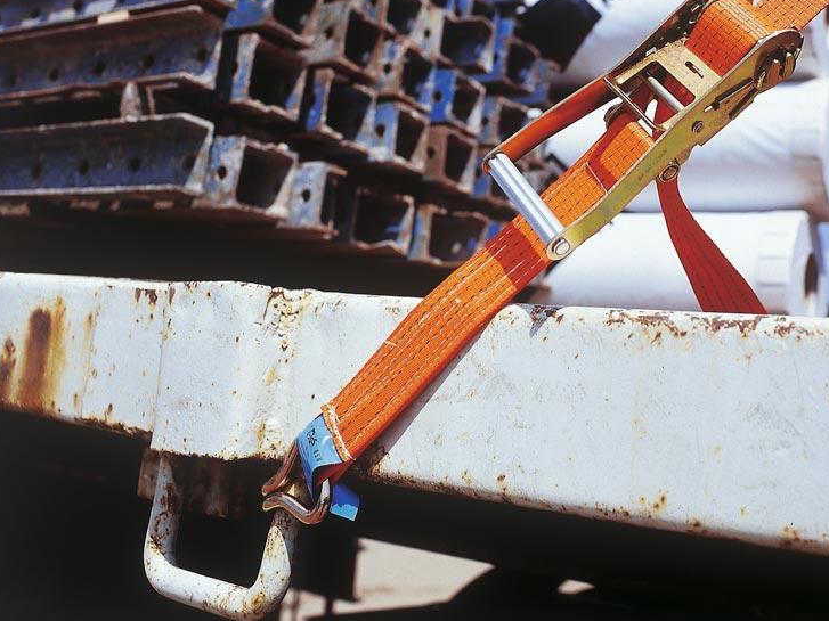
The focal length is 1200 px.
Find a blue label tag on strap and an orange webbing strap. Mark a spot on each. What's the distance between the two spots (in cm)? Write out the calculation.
Blue label tag on strap: pixel (323, 458), depth ≈ 83.6 cm
Orange webbing strap: pixel (517, 270), depth ≈ 85.4 cm
Difference across the image ≈ 18.7 cm
Depth difference = 85.4 - 83.6 = 1.8 cm
Straight-line distance = √(difference across the image² + depth difference²) = √(18.7² + 1.8²) = 18.8 cm
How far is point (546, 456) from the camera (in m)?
0.795
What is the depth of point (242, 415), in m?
0.880
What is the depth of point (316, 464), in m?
0.838
